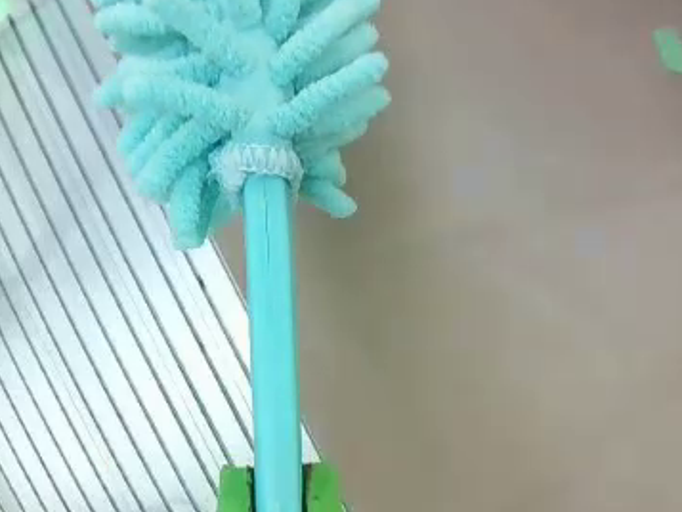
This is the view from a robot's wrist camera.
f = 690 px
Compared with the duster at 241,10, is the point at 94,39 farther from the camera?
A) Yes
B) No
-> A
